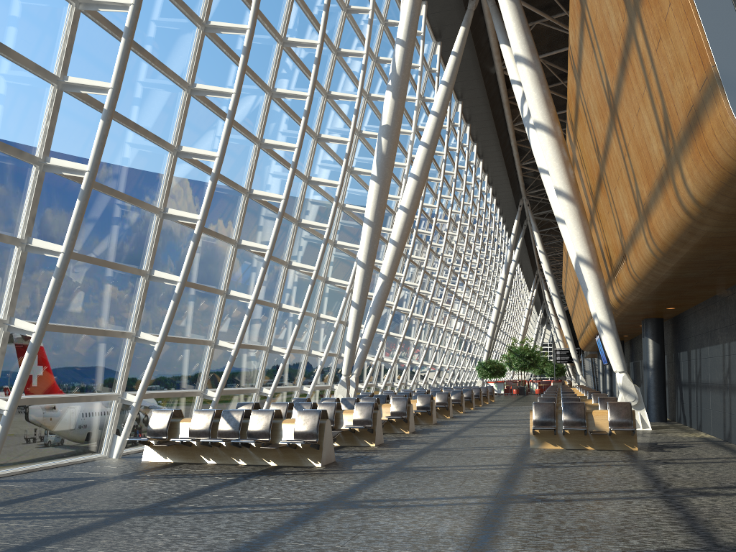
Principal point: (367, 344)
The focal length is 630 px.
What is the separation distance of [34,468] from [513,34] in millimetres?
13848

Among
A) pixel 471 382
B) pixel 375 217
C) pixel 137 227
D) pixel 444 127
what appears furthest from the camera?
pixel 471 382

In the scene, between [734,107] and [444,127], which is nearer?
[734,107]

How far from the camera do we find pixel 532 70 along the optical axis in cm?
1518

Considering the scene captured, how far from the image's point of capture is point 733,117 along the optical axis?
5.08 metres

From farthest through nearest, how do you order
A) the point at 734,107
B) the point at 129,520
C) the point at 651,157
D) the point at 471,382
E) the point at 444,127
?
1. the point at 471,382
2. the point at 444,127
3. the point at 651,157
4. the point at 129,520
5. the point at 734,107

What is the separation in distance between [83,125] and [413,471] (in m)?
6.94

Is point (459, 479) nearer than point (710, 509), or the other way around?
point (710, 509)

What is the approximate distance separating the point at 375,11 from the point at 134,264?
1171cm

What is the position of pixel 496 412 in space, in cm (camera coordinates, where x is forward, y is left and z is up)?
(2409, -488, -259)

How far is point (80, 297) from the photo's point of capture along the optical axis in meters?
9.90

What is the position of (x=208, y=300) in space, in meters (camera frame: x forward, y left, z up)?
(13.34, 3.35, 0.94)

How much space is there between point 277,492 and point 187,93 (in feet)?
24.2

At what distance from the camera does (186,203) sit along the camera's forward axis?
11.9 metres

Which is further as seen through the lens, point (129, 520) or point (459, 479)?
point (459, 479)

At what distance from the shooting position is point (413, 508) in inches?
259

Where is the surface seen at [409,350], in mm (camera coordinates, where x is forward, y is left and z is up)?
(31416, -2049, -277)

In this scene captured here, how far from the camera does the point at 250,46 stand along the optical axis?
1083cm

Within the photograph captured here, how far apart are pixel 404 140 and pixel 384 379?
10.3 m

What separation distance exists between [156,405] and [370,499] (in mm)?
6771

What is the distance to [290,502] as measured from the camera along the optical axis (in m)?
6.97

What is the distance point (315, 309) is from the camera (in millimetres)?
18889

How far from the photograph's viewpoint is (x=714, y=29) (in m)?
5.15
